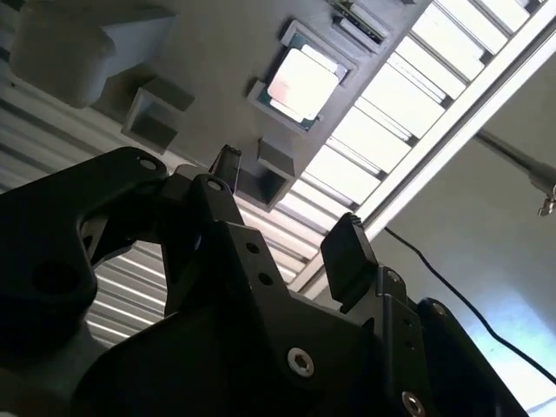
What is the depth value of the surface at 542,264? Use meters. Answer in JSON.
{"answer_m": 1.481}

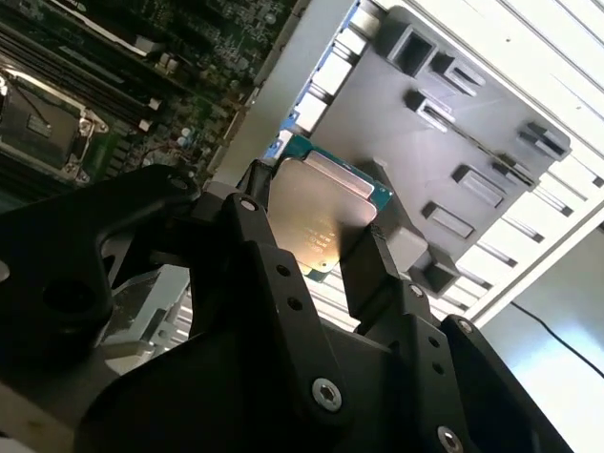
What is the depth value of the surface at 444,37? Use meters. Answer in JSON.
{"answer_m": 0.321}

